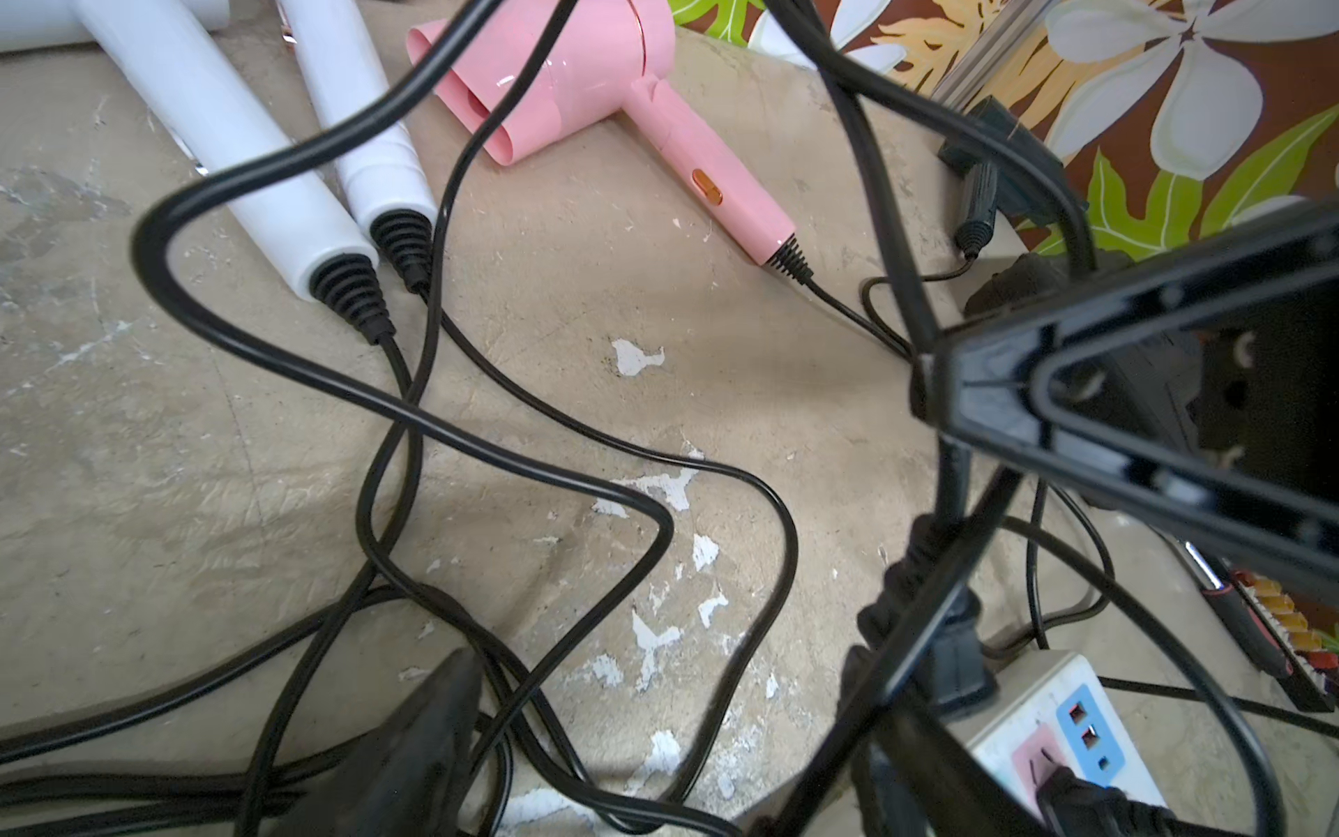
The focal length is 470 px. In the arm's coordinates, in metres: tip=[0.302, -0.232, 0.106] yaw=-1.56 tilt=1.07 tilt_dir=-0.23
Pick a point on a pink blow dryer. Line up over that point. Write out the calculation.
Pink blow dryer: at (611, 59)
Spot straight below the gripper: (561, 695)
Error right in the picture ≈ -0.020 m, ignoring height (the point only appears right of the landing spot because of the viewpoint)
Error up in the picture ≈ 0.296 m
Picture right, in the arm's axes = (cos(yaw), sin(yaw)) = (cos(-1.56), sin(-1.56)) = (0.011, -1.000)
Picture up, in the arm's axes = (-sin(yaw), cos(yaw)) = (1.000, 0.011)
Move = error right × picture right + error up × picture up = -0.020 × (0.011, -1.000) + 0.296 × (1.000, 0.011) = (0.296, 0.023) m
Goal = tip + move = (0.302, -0.232) + (0.296, 0.023) = (0.598, -0.209) m
Distance to move = √(0.296² + 0.023²) = 0.297 m
Already lined up (within 0.02 m)? 0.297 ≥ 0.02, so no
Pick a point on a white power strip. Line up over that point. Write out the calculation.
White power strip: at (1048, 722)
Spot straight below the gripper: (561, 695)
Error right in the picture ≈ 0.221 m
Error up in the picture ≈ -0.008 m
Picture right, in the arm's axes = (cos(yaw), sin(yaw)) = (cos(-1.56), sin(-1.56)) = (0.011, -1.000)
Picture up, in the arm's axes = (-sin(yaw), cos(yaw)) = (1.000, 0.011)
Move = error right × picture right + error up × picture up = 0.221 × (0.011, -1.000) + (-0.008) × (1.000, 0.011) = (-0.006, -0.221) m
Goal = tip + move = (0.302, -0.232) + (-0.006, -0.221) = (0.296, -0.453) m
Distance to move = √((-0.006)² + (-0.221)²) = 0.221 m
Already lined up (within 0.02 m)? 0.221 ≥ 0.02, so no
